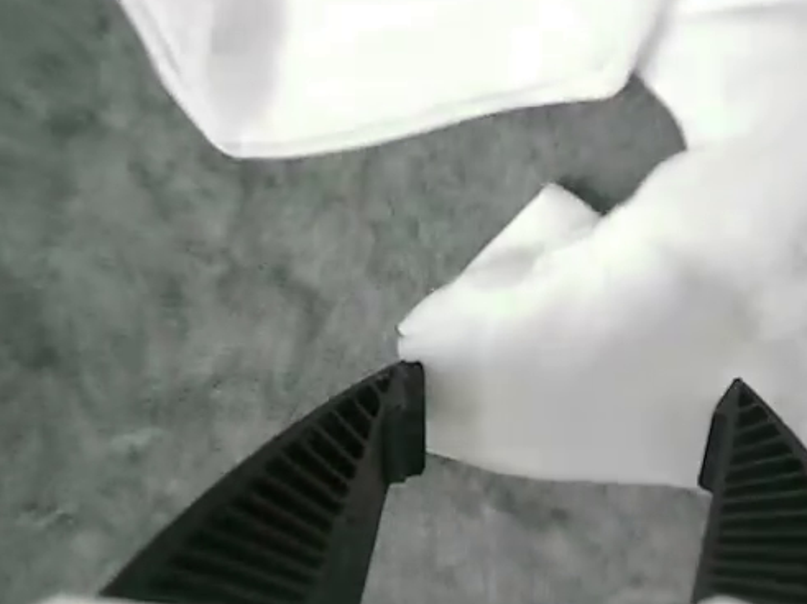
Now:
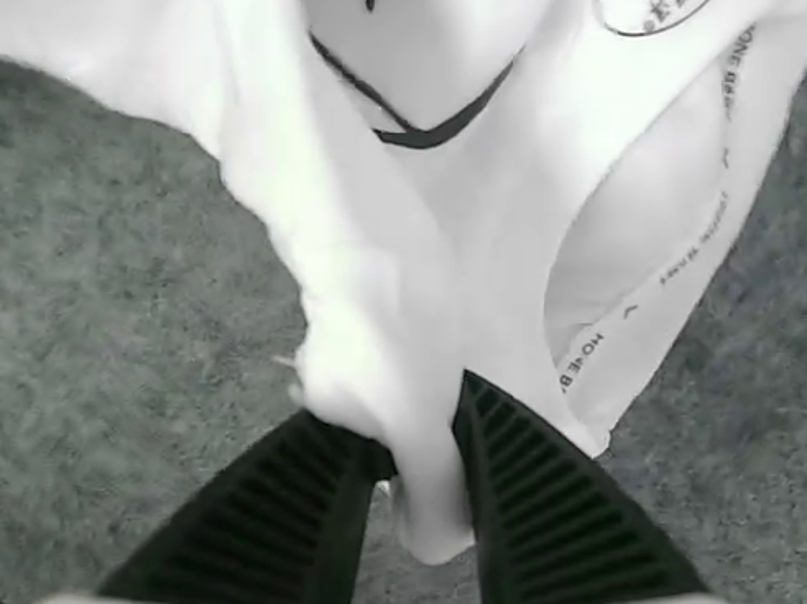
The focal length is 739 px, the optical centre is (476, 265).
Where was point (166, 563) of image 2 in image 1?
on the gripper
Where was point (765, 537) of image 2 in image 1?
out of view
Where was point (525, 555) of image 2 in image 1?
on the gripper
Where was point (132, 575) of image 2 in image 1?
on the gripper
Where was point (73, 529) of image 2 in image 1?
out of view
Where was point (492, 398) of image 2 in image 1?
on the gripper
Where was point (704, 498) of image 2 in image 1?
out of view
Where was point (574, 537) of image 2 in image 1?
on the gripper
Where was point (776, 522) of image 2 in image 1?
out of view
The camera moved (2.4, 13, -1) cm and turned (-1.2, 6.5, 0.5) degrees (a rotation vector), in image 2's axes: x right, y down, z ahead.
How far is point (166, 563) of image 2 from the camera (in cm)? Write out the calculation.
Match in image 1: it moves with the camera, so can't triangulate
Depth ≈ 8.2 cm
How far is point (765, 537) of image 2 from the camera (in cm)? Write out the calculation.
Match in image 1: out of view, so can't triangulate
Depth ≈ 23.5 cm
